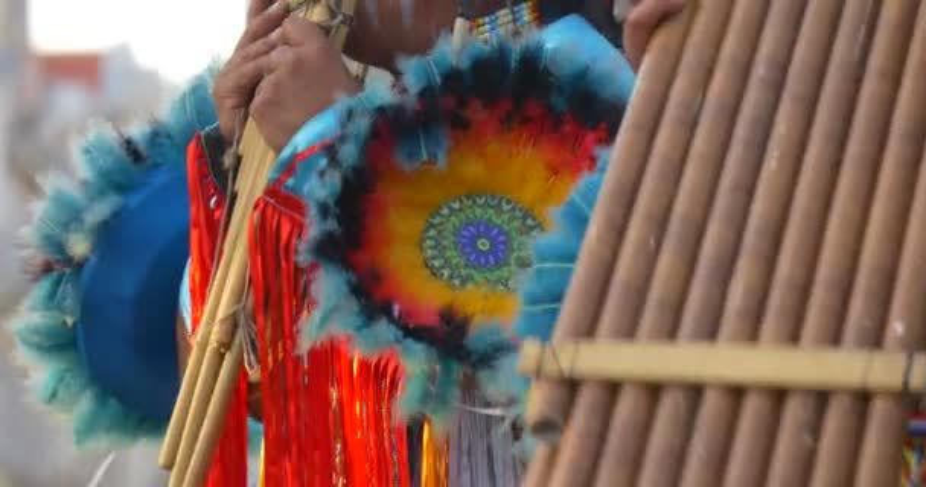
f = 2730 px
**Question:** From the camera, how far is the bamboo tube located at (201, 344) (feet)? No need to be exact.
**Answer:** 8 feet from the camera.

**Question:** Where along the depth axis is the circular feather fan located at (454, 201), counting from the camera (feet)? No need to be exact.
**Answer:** Around 7 feet.

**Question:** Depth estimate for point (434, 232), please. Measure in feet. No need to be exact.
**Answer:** About 7 feet from the camera.

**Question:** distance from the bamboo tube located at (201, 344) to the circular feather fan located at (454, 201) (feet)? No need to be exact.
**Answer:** I get 1 foot.

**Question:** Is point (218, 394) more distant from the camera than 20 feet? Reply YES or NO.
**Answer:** NO

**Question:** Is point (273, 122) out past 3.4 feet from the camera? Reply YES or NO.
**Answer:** YES

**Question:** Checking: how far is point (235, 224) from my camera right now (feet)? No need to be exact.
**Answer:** It's roughly 8 feet from the lens.

